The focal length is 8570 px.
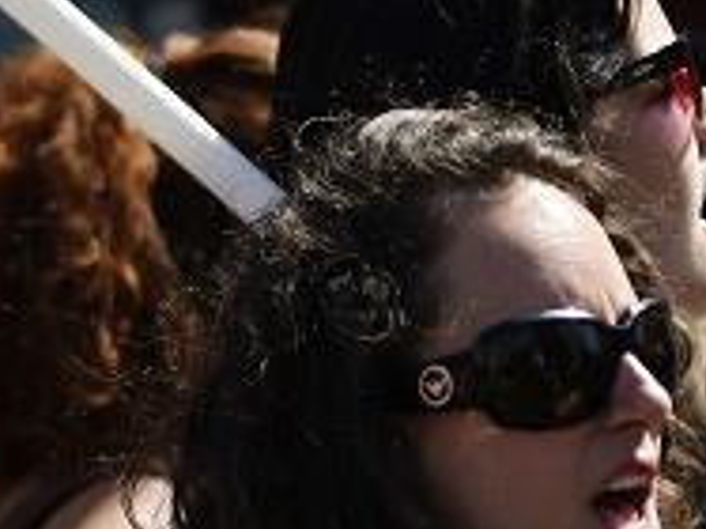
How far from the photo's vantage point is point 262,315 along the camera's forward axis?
16.0 feet

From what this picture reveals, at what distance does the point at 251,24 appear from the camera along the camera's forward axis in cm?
728

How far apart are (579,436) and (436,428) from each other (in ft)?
0.26

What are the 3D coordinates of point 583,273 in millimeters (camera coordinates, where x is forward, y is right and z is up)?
(4833, 130, -5)

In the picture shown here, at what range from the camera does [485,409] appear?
185 inches

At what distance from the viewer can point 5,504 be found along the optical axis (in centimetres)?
658

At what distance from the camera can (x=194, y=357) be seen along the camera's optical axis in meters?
5.07

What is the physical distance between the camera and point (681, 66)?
5.62 m

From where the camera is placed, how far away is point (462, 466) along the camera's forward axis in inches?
187

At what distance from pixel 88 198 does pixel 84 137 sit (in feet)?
0.36

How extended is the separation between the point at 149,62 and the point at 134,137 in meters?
0.18

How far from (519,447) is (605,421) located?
6cm

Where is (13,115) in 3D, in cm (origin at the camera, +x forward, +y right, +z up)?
(699, -28, 12)

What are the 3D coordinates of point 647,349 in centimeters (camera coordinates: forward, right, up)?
(487, 17, -5)

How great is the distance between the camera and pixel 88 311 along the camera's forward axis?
22.0 ft

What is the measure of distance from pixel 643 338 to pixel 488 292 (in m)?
0.12

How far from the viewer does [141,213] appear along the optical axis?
675 centimetres
